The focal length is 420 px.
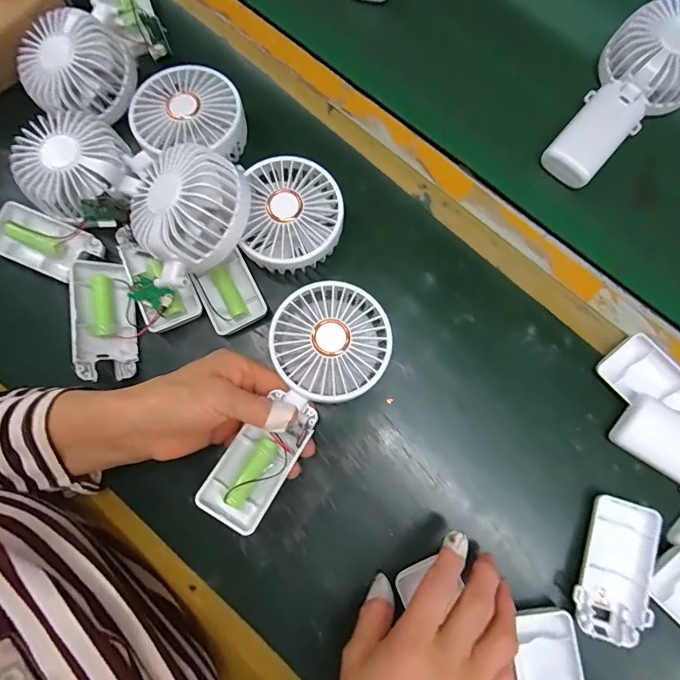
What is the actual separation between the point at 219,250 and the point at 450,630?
28.3 cm

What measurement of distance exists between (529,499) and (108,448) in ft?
1.002

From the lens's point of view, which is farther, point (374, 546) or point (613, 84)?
point (613, 84)

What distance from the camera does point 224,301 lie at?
342 millimetres

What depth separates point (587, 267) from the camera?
34.8 centimetres

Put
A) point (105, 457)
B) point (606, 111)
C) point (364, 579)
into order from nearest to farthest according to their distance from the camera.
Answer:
point (105, 457)
point (364, 579)
point (606, 111)

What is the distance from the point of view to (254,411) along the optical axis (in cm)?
27.5

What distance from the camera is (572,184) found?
14.25 inches

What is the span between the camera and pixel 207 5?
40.9cm

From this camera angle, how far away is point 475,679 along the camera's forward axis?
238mm

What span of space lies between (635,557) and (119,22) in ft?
1.965

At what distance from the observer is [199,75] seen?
33.9cm

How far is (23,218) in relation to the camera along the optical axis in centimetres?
34.6

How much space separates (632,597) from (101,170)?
0.510 meters

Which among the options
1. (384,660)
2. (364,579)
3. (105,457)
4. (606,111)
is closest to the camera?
(384,660)

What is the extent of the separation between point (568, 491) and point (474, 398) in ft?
0.323

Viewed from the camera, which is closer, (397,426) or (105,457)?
(105,457)

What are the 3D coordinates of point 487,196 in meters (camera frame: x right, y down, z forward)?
(0.126, -0.122, 0.358)

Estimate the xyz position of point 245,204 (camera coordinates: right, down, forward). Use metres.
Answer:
(-0.068, -0.097, 0.300)

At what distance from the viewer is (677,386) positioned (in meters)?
0.320

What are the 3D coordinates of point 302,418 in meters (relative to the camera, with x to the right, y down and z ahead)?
(-0.027, 0.056, 0.302)

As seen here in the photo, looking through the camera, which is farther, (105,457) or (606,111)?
(606,111)

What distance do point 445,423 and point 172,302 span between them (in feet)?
0.775
